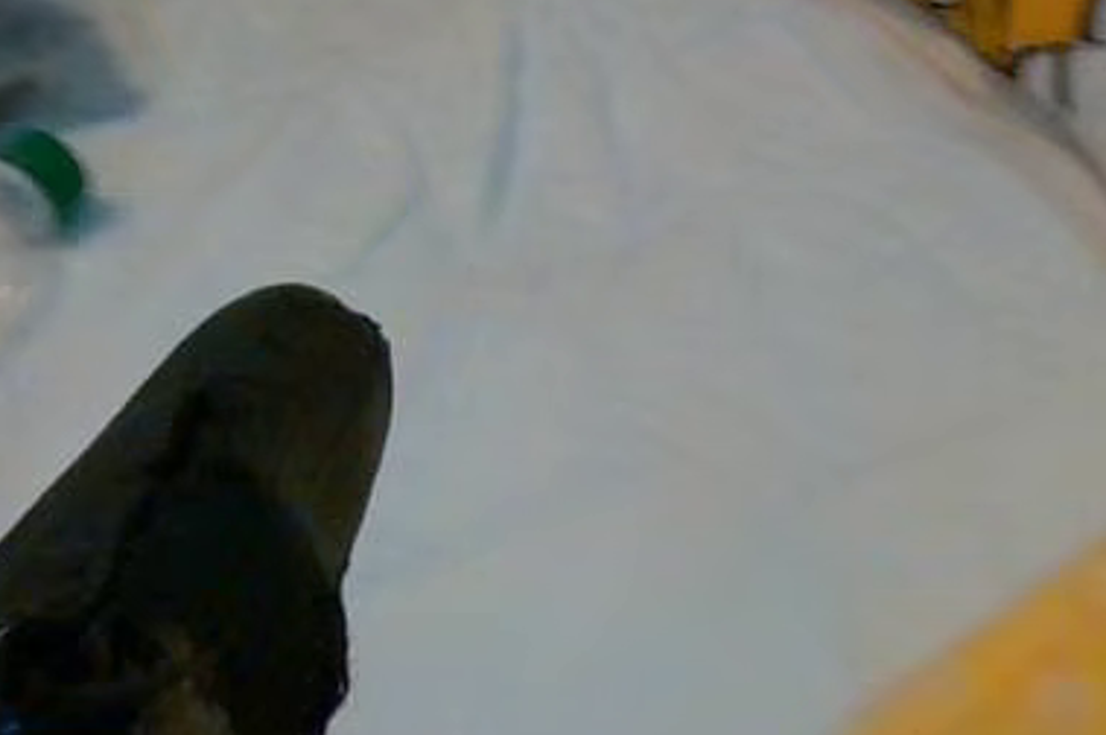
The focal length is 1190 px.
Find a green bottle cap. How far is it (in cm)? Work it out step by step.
Position in the image: (33, 153)
Opposite edges: (14, 134), (79, 205)
Apparent span = √((79 - 14)² + (205 - 134)²) = 96 px
Real span ≈ 3.2 cm
Distance = focal length × real span / apparent span = 1190 × 3.2 / 96 = 39.7 cm
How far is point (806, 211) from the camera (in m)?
0.36
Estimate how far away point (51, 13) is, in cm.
41.5
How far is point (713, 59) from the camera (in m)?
0.43
